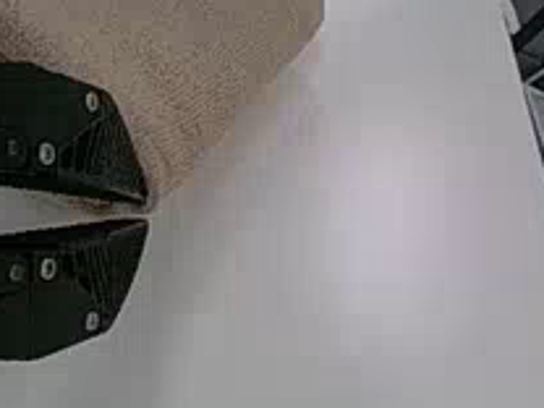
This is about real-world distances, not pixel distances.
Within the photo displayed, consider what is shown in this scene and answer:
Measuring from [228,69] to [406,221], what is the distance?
0.435ft

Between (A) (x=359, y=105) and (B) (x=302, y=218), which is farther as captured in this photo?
(A) (x=359, y=105)

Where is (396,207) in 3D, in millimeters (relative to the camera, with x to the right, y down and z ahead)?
(74, 2, 328)

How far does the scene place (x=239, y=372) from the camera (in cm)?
23.8

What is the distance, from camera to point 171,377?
225mm

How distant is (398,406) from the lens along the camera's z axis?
261 millimetres

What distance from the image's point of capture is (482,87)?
44.0 cm

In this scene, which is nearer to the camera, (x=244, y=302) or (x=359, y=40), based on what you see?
(x=244, y=302)

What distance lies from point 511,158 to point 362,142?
0.455 ft

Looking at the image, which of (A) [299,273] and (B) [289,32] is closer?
(A) [299,273]

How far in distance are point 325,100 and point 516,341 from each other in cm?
18.3

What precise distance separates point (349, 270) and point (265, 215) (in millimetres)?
51

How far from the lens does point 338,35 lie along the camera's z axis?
39.1 centimetres

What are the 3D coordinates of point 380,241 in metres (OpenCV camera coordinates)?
(0.060, 0.021, 0.309)

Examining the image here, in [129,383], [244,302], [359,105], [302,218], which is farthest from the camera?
[359,105]

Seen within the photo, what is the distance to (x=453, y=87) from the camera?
0.422 m

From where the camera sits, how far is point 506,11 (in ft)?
8.303

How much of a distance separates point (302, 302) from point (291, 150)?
90 millimetres

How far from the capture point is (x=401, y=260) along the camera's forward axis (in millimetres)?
309

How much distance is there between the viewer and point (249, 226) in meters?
0.278

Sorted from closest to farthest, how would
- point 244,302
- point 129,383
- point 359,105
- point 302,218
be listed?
point 129,383
point 244,302
point 302,218
point 359,105

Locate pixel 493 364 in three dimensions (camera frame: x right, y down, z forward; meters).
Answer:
(0.121, 0.088, 0.298)
